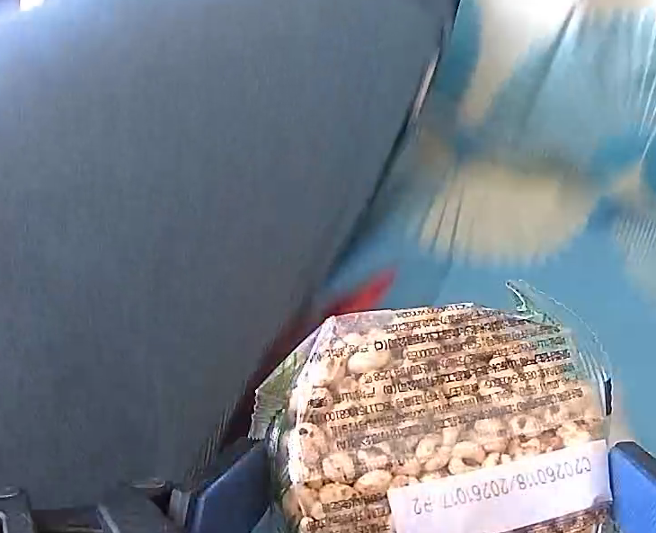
[request] Let me check the distance from point (4,198) to point (211,95).
(A) 16.2 centimeters
(B) 6.9 centimeters
(C) 24.8 centimeters
(D) 10.6 centimeters
[reply] D
[request] Judging from the image, how far is point (321,67) from point (35,24)?
(A) 59.5 centimeters
(B) 14.7 centimeters
(C) 29.5 centimeters
[reply] B
[request] Work out how far point (516,512) is from the camera's viewpoint.
(A) 12.9 centimeters
(B) 18.8 centimeters
[reply] A
[request] Does point (35,24) lie beyond 10 centimeters of the camera?
(A) Yes
(B) No
[reply] A
[request] Give the depth of point (643,310) relative to the camera.
(A) 48.1 centimeters
(B) 69.2 centimeters
(C) 33.5 centimeters
[reply] A
[request] How far away does point (211,95) sit from the point where this was shot?
(A) 13.4 centimeters
(B) 7.2 centimeters
(C) 24.9 centimeters
[reply] C
